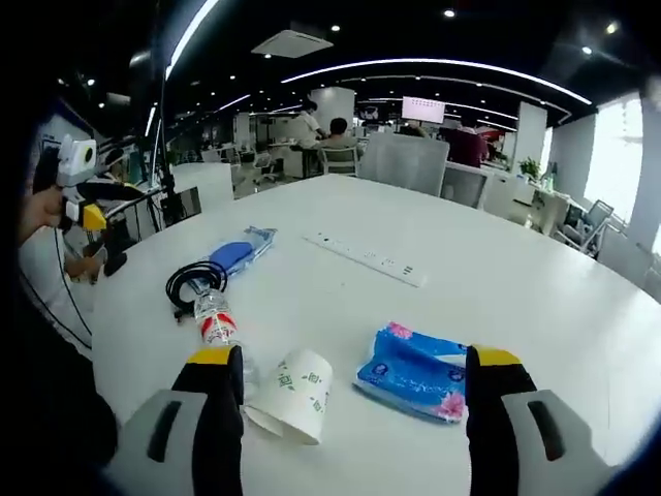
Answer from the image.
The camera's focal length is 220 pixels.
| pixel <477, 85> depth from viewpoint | 317.6 cm |
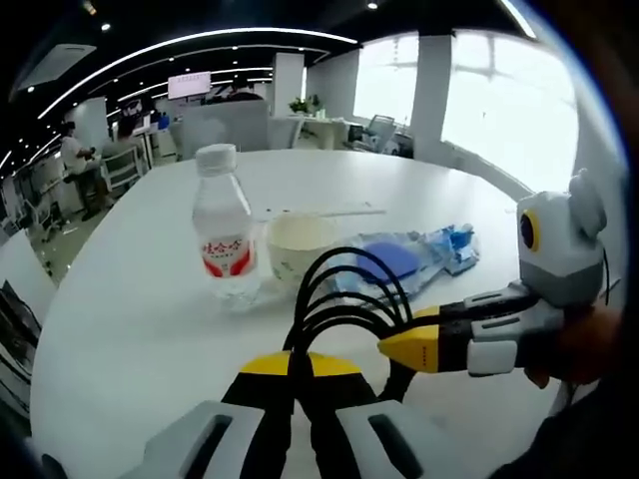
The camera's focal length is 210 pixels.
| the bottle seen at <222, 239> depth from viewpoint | 17.4 cm |
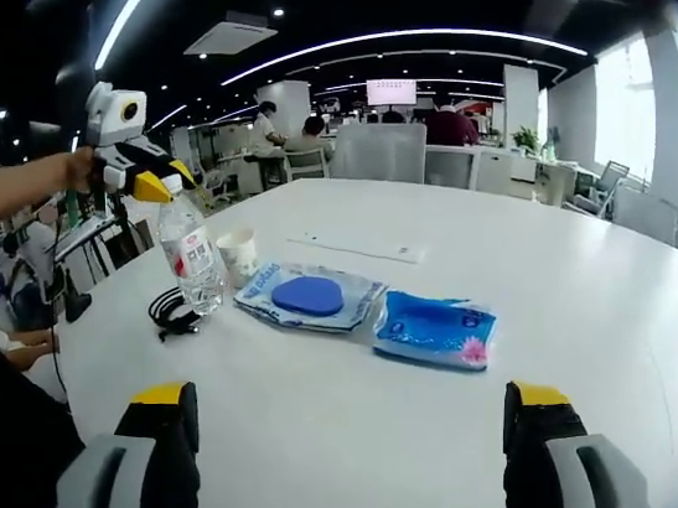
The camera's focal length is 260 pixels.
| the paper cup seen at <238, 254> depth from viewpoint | 40.7 cm |
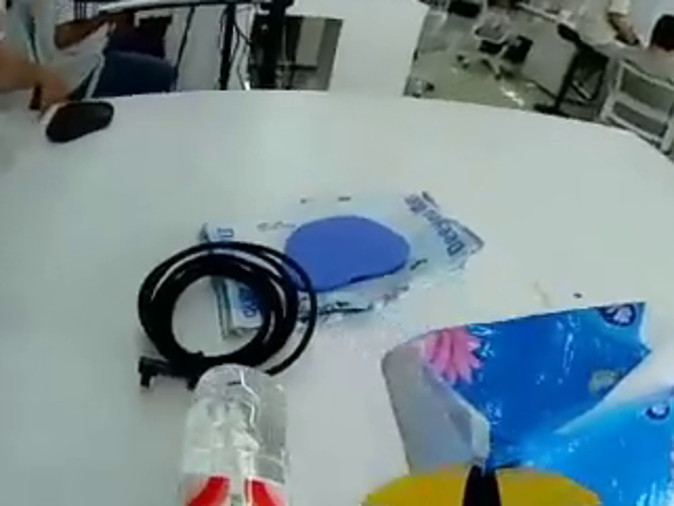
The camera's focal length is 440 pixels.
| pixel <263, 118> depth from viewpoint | 58.9 cm |
